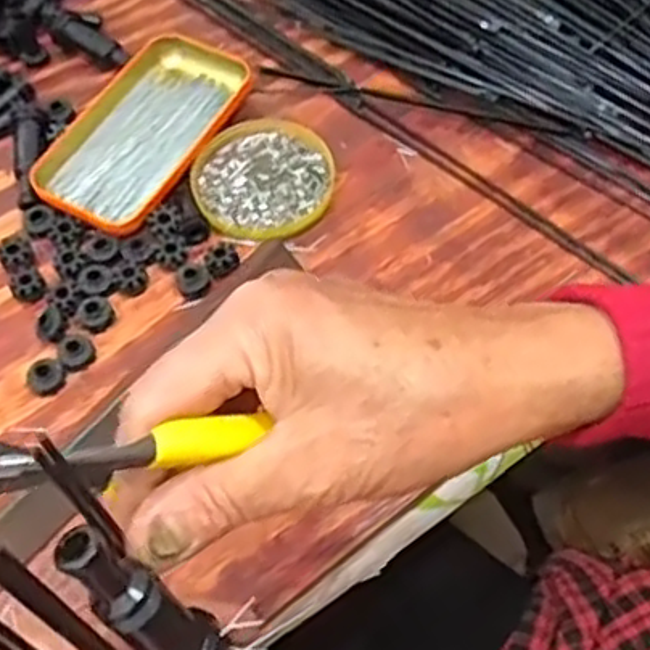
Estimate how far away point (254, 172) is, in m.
0.550
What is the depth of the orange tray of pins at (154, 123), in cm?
56.9
